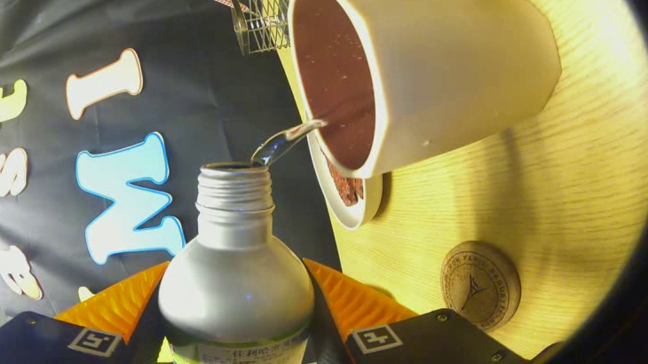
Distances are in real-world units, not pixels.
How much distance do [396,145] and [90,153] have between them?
758 mm

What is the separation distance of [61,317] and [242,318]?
2.62 inches

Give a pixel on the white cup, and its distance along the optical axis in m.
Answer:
(441, 65), 0.061 m

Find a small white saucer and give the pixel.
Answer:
(359, 200)

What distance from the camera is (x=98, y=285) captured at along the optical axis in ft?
1.706

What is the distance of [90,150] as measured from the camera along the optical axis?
0.550 meters

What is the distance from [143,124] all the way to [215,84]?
0.681 ft

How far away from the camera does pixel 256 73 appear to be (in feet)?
2.039

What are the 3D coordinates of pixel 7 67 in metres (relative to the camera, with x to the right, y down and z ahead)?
(-1.170, -0.478, 0.513)

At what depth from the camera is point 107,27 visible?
58.2 cm

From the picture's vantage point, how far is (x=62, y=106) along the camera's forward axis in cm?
54.8

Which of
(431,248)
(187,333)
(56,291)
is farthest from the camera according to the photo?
(56,291)

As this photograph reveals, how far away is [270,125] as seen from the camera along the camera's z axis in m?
0.613

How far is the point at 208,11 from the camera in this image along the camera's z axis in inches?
24.68

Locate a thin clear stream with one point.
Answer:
(286, 140)

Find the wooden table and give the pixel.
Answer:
[583, 172]

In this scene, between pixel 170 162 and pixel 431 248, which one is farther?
pixel 170 162

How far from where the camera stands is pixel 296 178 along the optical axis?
0.616 metres

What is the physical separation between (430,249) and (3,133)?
1.188m

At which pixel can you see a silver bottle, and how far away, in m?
(236,288), 0.093 m

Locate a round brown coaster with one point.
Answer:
[478, 285]

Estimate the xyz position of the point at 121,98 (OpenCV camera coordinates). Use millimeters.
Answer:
(-501, -239, 572)

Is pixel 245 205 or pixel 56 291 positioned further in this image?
pixel 56 291
